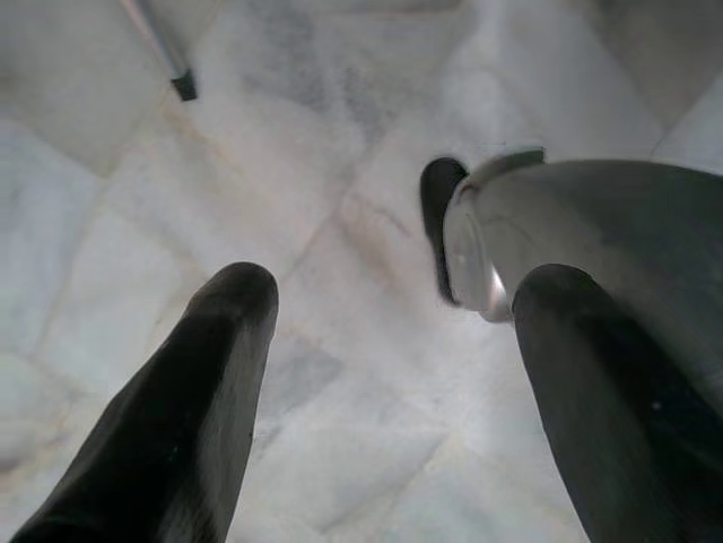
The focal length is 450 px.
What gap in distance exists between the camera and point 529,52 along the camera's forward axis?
0.541 meters

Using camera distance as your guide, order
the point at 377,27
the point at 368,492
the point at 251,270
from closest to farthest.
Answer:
the point at 251,270 → the point at 377,27 → the point at 368,492

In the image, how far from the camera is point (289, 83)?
0.556 meters

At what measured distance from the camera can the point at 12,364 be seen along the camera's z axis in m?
0.629

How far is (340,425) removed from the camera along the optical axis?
618mm

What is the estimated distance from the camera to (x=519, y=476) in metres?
0.619

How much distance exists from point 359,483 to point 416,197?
0.400 m

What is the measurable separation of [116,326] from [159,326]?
60mm

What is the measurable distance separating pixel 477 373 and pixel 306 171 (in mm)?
346

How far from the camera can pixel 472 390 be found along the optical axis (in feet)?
1.986

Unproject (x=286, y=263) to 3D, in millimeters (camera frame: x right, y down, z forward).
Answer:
(-101, -12, 593)

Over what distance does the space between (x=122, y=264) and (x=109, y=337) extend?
106 mm

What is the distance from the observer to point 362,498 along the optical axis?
0.633 metres

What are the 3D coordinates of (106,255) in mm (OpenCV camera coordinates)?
(-342, -22, 599)

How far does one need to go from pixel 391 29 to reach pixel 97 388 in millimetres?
617

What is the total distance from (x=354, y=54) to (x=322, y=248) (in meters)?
0.240

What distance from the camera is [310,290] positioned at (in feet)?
1.958

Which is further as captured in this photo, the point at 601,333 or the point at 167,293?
the point at 167,293

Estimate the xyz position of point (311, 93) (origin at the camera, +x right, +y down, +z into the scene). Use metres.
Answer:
(-0.064, -0.220, 0.558)

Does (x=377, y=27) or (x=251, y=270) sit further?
(x=377, y=27)

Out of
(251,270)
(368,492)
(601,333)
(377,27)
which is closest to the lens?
(601,333)

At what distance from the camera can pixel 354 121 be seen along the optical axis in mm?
562
